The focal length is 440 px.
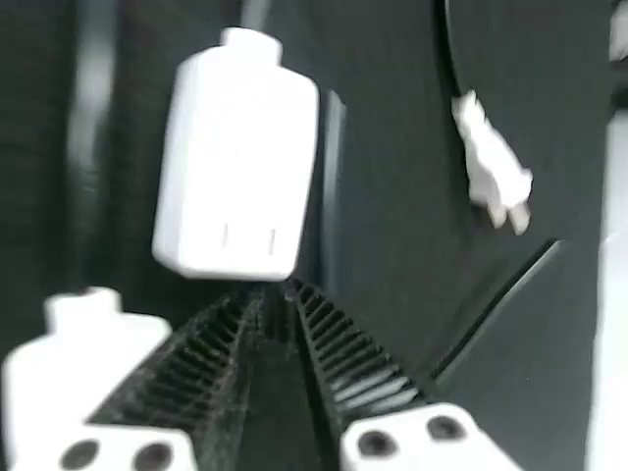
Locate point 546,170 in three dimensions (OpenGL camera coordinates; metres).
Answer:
(0.119, 0.030, -0.224)

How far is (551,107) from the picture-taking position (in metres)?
0.218

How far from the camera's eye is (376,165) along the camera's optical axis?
15.2cm

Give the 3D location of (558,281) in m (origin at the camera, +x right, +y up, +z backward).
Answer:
(0.141, -0.029, -0.253)

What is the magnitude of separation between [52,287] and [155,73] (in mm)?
54

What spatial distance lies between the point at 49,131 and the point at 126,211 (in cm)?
2.3

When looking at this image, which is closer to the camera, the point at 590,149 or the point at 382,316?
the point at 382,316

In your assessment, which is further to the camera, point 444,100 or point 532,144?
point 532,144

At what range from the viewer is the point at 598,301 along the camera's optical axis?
296mm

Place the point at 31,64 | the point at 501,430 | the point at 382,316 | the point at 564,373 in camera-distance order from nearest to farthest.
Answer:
1. the point at 31,64
2. the point at 382,316
3. the point at 501,430
4. the point at 564,373

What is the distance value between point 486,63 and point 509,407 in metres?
0.177

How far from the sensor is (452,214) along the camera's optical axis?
0.183 m

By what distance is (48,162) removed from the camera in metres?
0.094

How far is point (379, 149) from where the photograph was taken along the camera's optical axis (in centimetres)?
15.2

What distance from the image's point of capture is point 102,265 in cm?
10.3

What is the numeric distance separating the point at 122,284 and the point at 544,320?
0.757 ft

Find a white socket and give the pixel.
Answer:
(235, 167)

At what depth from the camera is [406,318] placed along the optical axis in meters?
0.175
